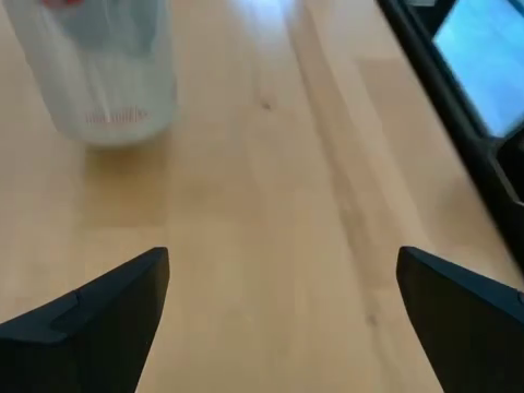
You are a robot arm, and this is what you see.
**Is the can seen at x=100, y=71 on the gripper's right or left side?
1. right
2. left**
2.

**How much reach is still needed along the approach axis to get level with the can seen at x=100, y=71?
1. 4.2 in
2. 1.0 in
3. 1.6 in
4. 2.6 in**
4.

